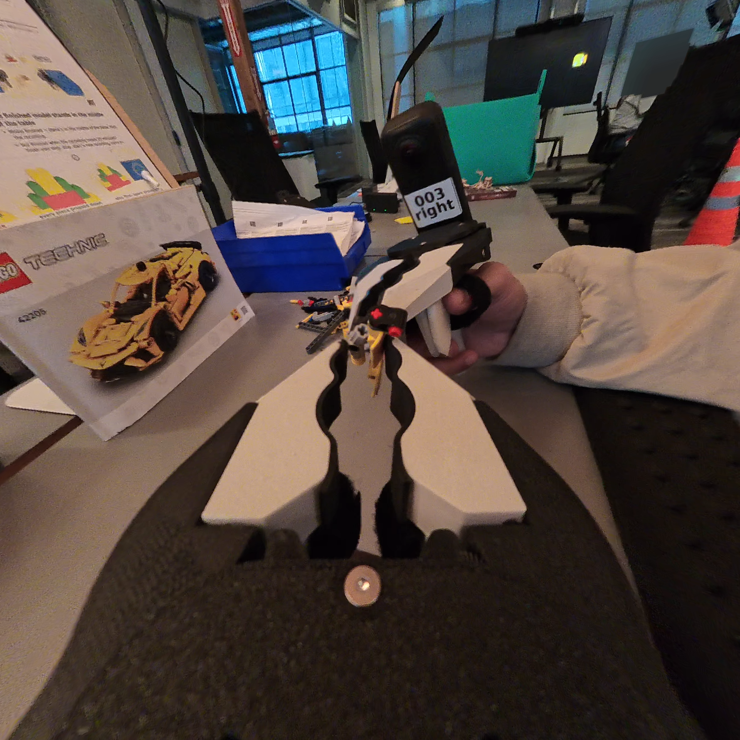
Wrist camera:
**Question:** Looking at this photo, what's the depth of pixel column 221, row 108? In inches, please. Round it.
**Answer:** 182 in.

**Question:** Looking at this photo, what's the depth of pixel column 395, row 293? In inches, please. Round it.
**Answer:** 6 in.

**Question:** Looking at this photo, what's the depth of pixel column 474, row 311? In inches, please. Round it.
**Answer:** 8 in.

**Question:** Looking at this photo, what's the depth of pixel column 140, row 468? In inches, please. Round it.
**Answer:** 11 in.

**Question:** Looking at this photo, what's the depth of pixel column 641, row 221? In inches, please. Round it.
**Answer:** 36 in.

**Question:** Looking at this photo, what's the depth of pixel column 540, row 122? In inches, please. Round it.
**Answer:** 188 in.

